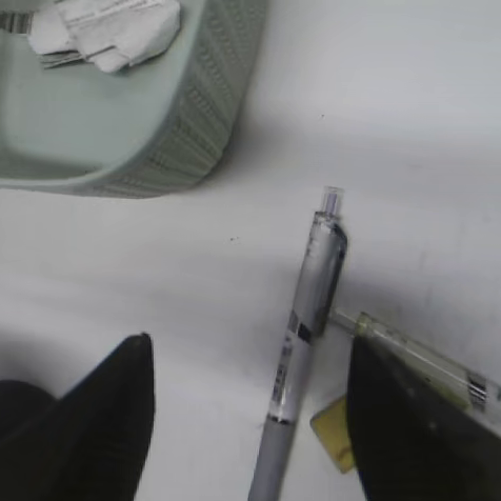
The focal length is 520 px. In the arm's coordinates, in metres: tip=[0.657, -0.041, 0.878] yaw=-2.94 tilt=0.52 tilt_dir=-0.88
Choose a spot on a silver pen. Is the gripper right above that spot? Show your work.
Silver pen: at (328, 242)
Spot straight below the gripper: (304, 340)
Gap right in the image: about 0.010 m
Gap up in the image: about 0.039 m
Image right, in the arm's axes = (cos(yaw), sin(yaw)) = (cos(-2.94), sin(-2.94)) = (-0.980, -0.200)
Image up, in the arm's axes = (-sin(yaw), cos(yaw)) = (0.200, -0.980)
Move = gap right * image right + gap up * image up = 0.010 * (-0.980, -0.200) + 0.039 * (0.200, -0.980) = (-0.002, -0.040) m
Target = tip + move = (0.657, -0.041) + (-0.002, -0.040) = (0.655, -0.081) m
Distance to move = sqrt((-0.002)^2 + (-0.040)^2) = 0.040 m
Lined up (within 0.02 m)? 0.040 >= 0.02, so no
